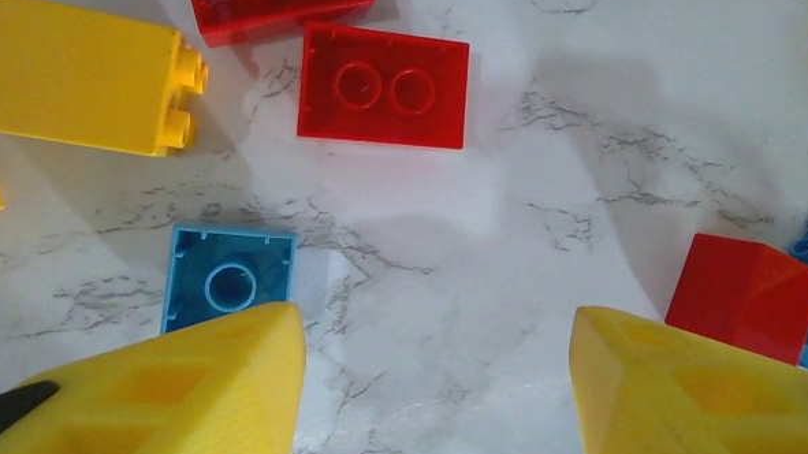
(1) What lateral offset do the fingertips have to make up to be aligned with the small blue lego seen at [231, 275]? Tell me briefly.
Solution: Looks like 0.056 m to the left.
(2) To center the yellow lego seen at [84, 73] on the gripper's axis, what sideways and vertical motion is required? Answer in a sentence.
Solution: The gripper should go 0.083 m to the left and 0.031 m up.
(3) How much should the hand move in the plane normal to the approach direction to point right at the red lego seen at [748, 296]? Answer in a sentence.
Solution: To center the red lego seen at [748, 296] on the tool axis, the gripper moves 0.105 m to the right and 0.054 m down.
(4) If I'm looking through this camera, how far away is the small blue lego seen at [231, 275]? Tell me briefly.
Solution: Maybe 0.144 m.
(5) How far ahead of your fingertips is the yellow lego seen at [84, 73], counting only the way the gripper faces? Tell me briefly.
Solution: 0.048 m more.
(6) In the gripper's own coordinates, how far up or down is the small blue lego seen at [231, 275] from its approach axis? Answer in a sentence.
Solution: It's 0.024 m down in the gripper's frame.
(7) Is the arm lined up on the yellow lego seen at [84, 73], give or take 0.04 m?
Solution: No.
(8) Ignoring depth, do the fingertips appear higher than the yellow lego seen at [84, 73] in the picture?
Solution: No.
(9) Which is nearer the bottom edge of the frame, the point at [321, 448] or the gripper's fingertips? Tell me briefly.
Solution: The point at [321, 448] is closer to the bottom edge than the gripper's fingertips.
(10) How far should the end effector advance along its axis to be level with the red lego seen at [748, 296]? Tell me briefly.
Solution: Something like 0.068 m.
